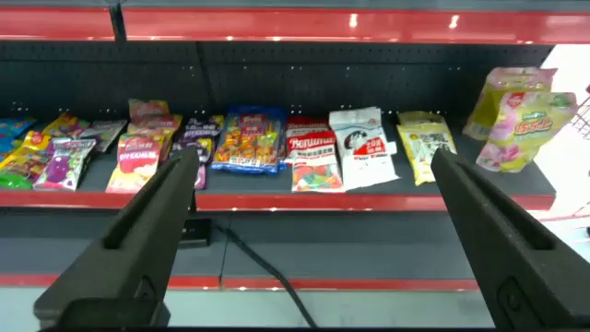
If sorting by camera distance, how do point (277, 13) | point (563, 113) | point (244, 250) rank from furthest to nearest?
point (244, 250), point (563, 113), point (277, 13)

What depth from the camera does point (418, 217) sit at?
1.08 meters

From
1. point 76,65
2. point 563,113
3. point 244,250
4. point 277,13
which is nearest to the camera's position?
point 277,13

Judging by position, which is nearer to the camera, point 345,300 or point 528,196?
point 528,196

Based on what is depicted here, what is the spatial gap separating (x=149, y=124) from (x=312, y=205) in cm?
49.1

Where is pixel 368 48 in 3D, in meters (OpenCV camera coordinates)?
(0.181, -0.298, 0.720)

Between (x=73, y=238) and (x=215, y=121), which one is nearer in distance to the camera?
(x=215, y=121)

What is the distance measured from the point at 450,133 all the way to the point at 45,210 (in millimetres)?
1394

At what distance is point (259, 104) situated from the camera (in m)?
0.85

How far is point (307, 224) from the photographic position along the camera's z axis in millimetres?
1072

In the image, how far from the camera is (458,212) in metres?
0.10

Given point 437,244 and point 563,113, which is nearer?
point 563,113

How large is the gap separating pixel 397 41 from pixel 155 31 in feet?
1.06

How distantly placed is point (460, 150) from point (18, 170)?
1.08 metres

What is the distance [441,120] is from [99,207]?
0.91 meters

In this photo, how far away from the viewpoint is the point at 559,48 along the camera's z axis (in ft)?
2.38

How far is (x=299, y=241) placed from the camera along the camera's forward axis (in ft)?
3.39

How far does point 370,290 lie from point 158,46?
966 millimetres

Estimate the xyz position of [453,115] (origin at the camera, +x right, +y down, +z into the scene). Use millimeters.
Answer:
(467, -166, 874)

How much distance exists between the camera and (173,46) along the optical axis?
2.398 feet

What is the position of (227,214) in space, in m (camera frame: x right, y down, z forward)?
(-0.238, 0.152, 1.088)

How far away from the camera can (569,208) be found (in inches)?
46.27

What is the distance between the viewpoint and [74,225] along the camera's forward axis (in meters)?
1.07
